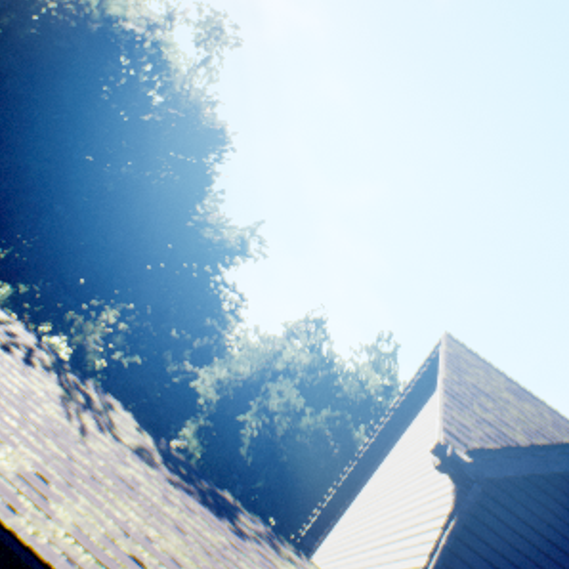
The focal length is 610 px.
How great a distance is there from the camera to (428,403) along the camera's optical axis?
14.1 m

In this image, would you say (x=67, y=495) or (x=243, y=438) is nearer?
(x=67, y=495)

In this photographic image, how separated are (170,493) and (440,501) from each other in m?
4.10

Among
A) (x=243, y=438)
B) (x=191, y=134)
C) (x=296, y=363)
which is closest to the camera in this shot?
(x=191, y=134)

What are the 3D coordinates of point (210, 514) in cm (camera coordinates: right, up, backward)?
(-108, -350, -1072)

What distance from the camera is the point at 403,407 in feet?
51.0

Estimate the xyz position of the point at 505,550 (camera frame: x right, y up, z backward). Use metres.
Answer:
(2.75, -3.17, -7.96)

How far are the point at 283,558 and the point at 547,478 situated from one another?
16.2ft

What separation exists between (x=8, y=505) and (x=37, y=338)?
23.5ft

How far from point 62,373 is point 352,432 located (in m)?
31.9

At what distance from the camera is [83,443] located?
31.1 ft

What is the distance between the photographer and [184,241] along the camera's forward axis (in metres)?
38.9

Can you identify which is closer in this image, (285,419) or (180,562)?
(180,562)

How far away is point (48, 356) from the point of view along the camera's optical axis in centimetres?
1262

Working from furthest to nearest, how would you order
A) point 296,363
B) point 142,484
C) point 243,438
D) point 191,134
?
point 296,363
point 243,438
point 191,134
point 142,484

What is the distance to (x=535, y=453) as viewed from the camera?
7975mm

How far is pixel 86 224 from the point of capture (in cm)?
3690

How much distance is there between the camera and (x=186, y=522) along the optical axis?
9.57 meters

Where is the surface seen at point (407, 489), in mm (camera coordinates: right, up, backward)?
(2145, -3337, -10946)

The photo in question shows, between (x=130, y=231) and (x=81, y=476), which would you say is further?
(x=130, y=231)

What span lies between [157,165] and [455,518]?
3151cm

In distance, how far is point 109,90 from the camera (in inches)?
1469

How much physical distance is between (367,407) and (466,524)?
1720 inches
